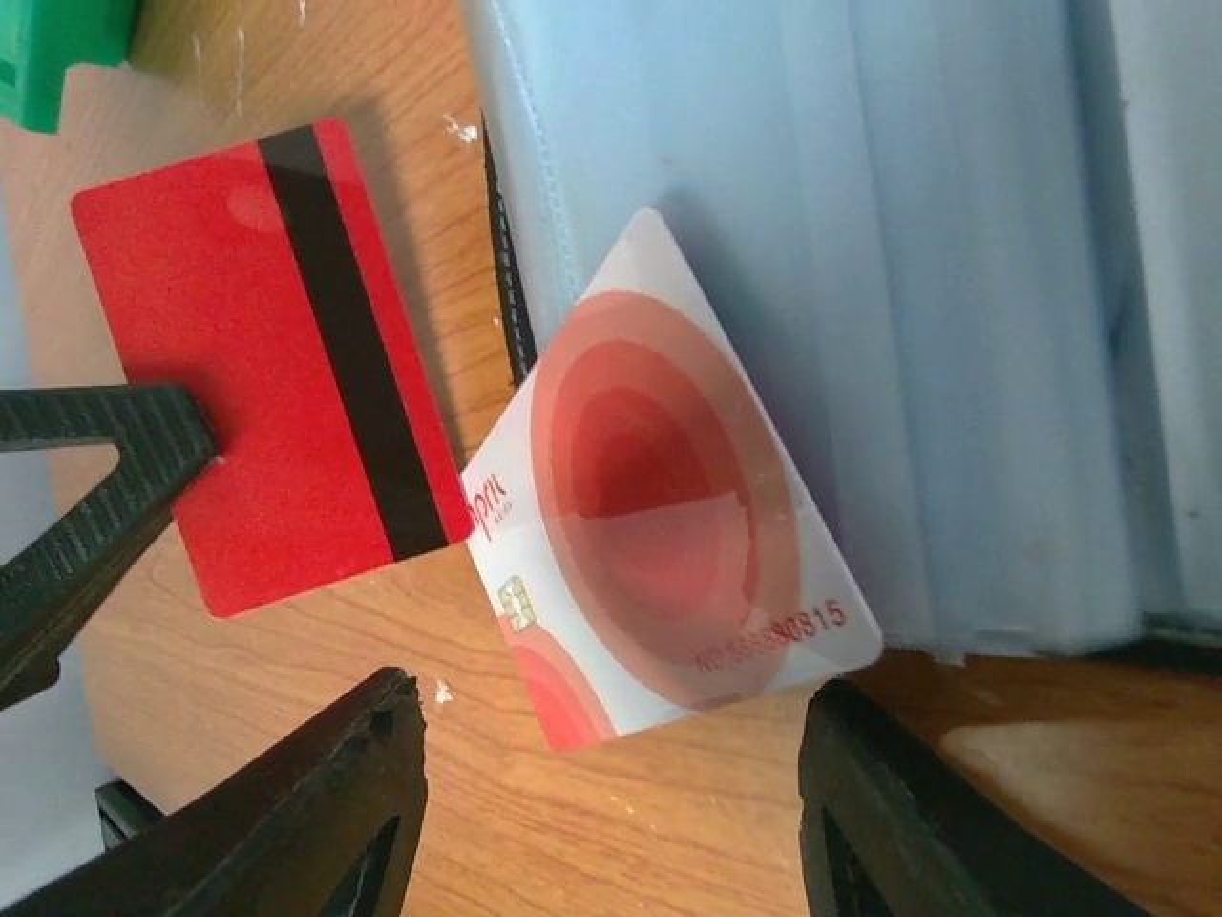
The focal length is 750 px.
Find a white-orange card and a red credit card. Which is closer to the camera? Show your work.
White-orange card: pixel (663, 572), depth ≈ 9.6 cm
Red credit card: pixel (239, 262), depth ≈ 13.9 cm
Compare the depths: 9.6 < 13.9
Closer: white-orange card
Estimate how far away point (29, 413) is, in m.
0.129
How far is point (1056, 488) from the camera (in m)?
0.067
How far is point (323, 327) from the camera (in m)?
0.141
